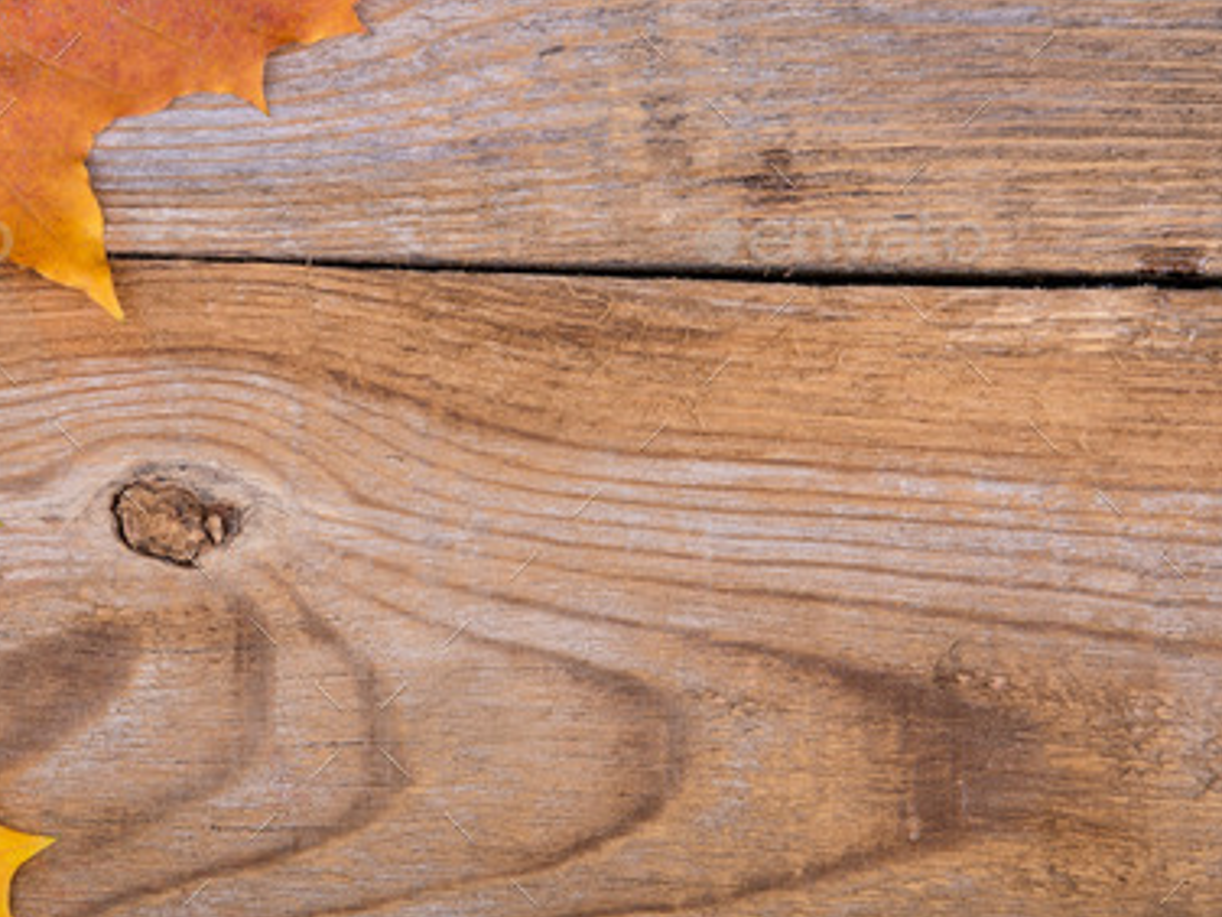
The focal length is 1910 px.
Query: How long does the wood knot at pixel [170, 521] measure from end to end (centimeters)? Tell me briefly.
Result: The real-world length of the wood knot at pixel [170, 521] comes to approximately 2.4 cm.
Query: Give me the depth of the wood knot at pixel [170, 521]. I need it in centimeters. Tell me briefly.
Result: The camera is separated from the wood knot at pixel [170, 521] by 35.8 cm.
